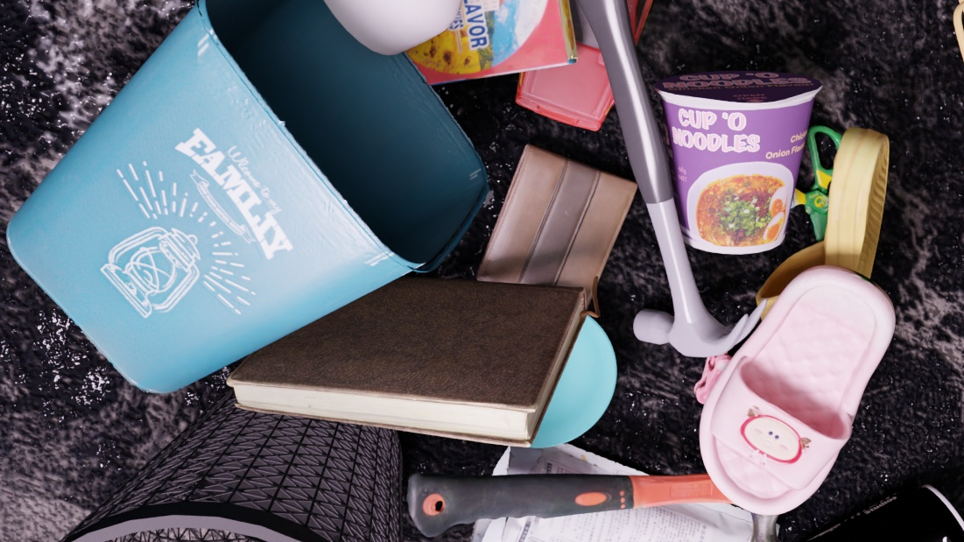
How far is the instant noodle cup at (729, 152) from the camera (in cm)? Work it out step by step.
Opposite edges: (738, 70), (738, 254)
True size: about 14.1 cm
Size in the image = 254 - 70 = 184 px
Focal length: about 800 px
Depth = focal length * true size / size in the image = 800 * 14.1 / 184 = 61.3 cm
